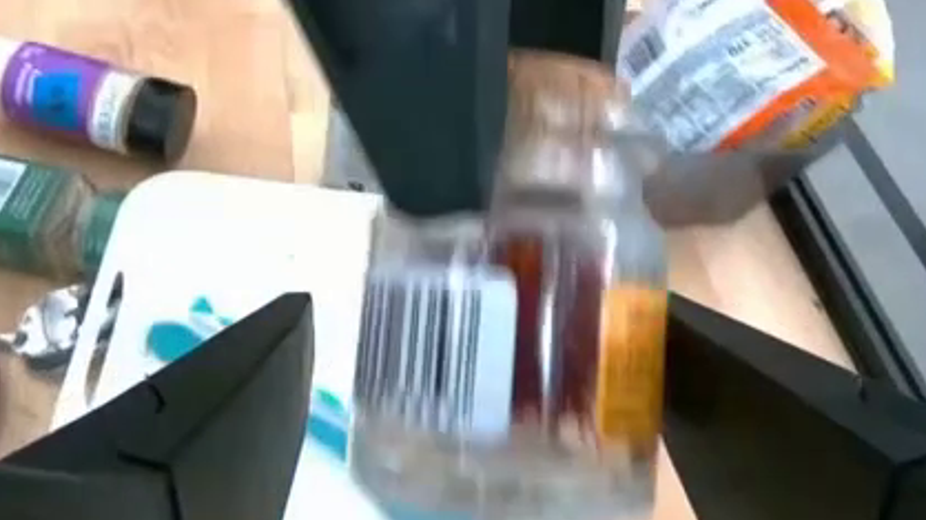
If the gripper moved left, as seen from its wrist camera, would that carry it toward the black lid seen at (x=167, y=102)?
yes
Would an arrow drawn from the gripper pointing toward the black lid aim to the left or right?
left
